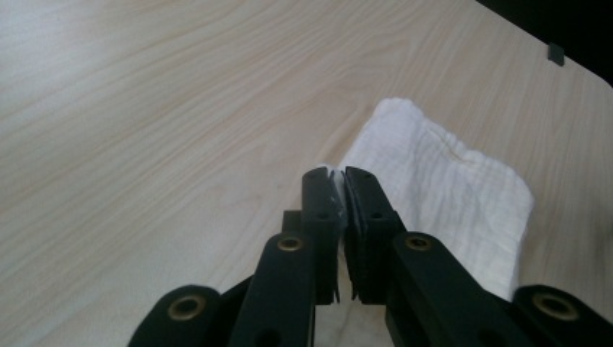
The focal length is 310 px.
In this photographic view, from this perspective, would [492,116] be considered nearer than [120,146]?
No

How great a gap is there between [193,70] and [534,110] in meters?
0.326

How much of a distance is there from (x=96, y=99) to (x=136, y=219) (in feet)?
0.279

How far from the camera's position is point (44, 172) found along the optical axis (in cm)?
15.9

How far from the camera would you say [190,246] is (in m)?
0.160

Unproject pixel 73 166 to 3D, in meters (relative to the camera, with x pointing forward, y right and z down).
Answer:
(0.165, -0.124, -0.004)

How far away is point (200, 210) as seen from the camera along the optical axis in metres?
0.171

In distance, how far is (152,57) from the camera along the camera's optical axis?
21.8cm

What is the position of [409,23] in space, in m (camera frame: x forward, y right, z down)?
(0.341, 0.113, -0.164)

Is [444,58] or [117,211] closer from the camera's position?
[117,211]

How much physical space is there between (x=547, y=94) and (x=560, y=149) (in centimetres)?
8.3

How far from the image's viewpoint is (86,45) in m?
0.208

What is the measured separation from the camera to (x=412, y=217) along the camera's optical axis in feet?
0.614

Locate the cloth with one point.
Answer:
(441, 188)

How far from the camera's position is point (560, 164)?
0.281m

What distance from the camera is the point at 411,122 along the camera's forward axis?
0.217m

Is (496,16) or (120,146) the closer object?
(120,146)
